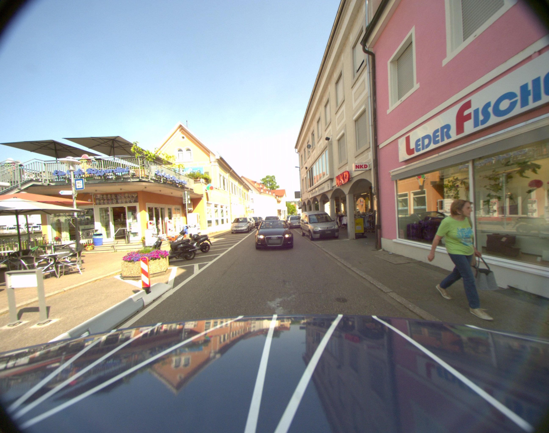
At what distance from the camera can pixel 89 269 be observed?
7.49 m

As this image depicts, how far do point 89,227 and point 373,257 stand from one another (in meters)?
15.6

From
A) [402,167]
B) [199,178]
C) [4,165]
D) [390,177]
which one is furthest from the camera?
[199,178]

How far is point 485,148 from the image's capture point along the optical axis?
3.56m

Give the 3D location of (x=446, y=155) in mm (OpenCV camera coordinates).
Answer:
(3952, -1469, 4465)

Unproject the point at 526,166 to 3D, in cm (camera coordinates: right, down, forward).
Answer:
(508, -106, 390)

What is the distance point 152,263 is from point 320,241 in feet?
28.4

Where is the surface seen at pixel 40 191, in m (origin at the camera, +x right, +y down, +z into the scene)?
(-11.94, -1.39, 9.79)

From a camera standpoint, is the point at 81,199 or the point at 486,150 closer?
the point at 486,150

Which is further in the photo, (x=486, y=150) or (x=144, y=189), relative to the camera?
(x=144, y=189)

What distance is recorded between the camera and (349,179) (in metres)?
9.69

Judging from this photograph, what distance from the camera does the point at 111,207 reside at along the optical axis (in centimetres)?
1120

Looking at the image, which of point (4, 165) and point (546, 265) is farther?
point (4, 165)

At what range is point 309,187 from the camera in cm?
1985

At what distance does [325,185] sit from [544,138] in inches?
443

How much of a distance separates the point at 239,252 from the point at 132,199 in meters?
7.36

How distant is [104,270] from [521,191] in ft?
38.9

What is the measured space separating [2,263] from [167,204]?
741cm

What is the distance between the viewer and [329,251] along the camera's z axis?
28.1 feet

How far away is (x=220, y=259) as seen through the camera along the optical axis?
7.83 m

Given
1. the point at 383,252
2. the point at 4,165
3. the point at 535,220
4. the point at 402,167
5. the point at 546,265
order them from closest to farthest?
the point at 546,265 → the point at 535,220 → the point at 402,167 → the point at 383,252 → the point at 4,165

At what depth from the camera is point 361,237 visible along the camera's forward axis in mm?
11177

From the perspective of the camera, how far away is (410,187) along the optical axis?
6.31 m
